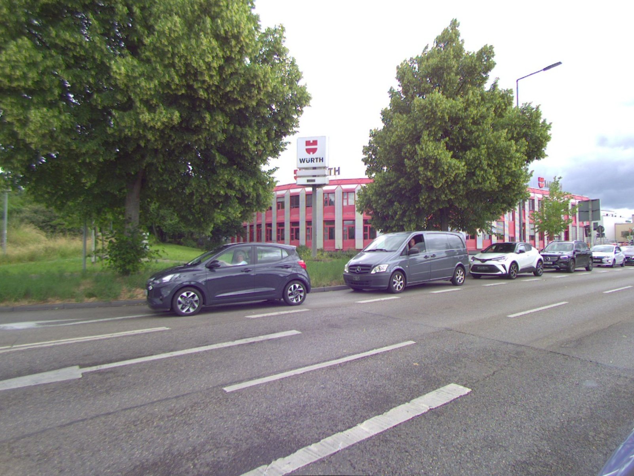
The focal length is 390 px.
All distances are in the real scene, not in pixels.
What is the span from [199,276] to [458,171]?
493 inches

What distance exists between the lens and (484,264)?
626 inches

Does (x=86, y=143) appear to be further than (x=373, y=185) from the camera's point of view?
No

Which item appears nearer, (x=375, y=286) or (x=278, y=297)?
(x=278, y=297)

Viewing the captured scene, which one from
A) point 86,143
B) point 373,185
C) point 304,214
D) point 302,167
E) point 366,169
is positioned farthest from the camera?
point 304,214

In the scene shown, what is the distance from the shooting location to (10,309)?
9.41m

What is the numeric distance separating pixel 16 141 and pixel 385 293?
10.4 m

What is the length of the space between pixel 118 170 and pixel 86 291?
332 cm

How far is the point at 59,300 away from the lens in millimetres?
10045

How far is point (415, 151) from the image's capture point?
17.5m

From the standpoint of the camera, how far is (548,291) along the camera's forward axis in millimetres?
11239

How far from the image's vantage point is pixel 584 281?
45.6 feet

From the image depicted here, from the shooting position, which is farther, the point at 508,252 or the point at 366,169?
the point at 366,169

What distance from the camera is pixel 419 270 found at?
39.3ft

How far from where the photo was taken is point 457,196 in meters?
17.5

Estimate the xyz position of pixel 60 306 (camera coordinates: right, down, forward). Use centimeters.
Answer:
(-615, 158, 970)

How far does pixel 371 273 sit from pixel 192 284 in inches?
201

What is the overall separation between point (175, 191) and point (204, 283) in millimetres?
5729

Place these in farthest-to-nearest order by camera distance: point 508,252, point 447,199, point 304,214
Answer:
point 304,214, point 447,199, point 508,252

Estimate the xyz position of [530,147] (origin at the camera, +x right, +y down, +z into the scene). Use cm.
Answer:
(1030, -419, 1858)

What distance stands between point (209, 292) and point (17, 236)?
80.6 feet

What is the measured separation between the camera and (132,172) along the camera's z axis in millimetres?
12109

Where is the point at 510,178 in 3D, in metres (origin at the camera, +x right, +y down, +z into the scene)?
(8.53, -2.52, 16.95)
